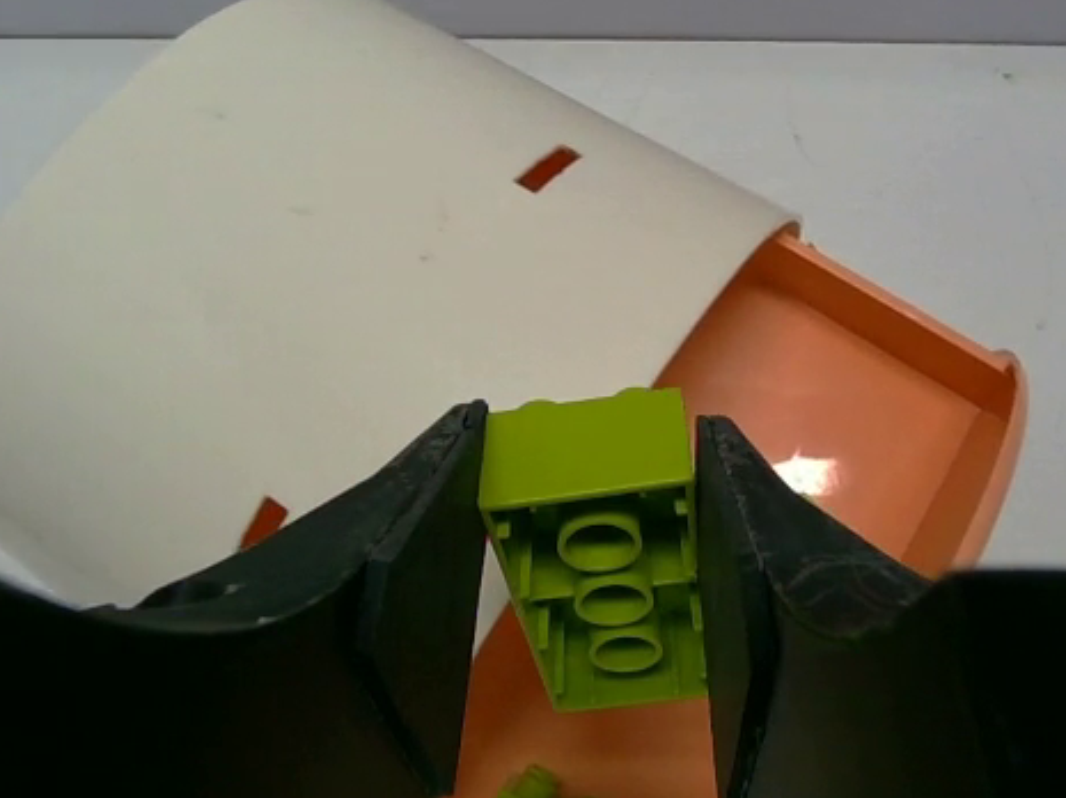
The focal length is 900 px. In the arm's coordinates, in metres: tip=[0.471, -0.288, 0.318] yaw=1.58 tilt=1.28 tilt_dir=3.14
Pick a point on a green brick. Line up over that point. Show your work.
Green brick: pixel (590, 478)
Spot straight below the gripper: (594, 433)
Gap right in the picture: about 0.000 m
Gap up in the picture: about -0.011 m
Picture right, in the arm's axes = (cos(yaw), sin(yaw)) = (cos(1.58), sin(1.58)) = (-0.009, 1.000)
Picture up, in the arm's axes = (-sin(yaw), cos(yaw)) = (-1.000, -0.009)
Move = gap right * picture right + gap up * picture up = 0.000 * (-0.009, 1.000) + (-0.011) * (-1.000, -0.009) = (0.011, 0.000) m
New position = tip + move = (0.471, -0.288) + (0.011, 0.000) = (0.482, -0.288) m
Length of the move = sqrt(0.011^2 + 0.000^2) = 0.011 m
Lined up already (within 0.02 m)? 0.011 < 0.02, so yes
